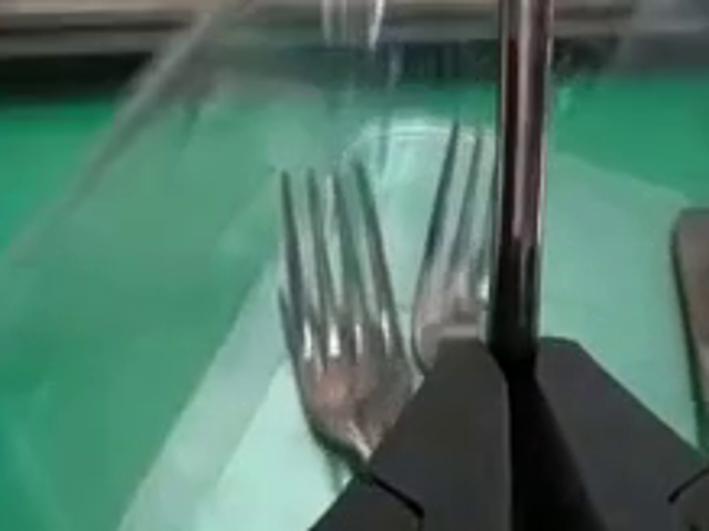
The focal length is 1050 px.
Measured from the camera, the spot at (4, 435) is 24 cm away.
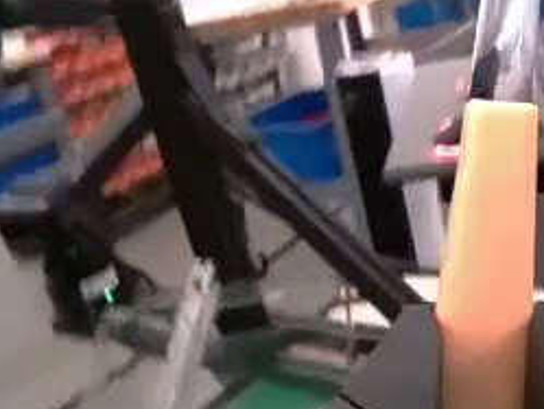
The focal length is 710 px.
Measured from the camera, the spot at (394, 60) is 139 cm away.
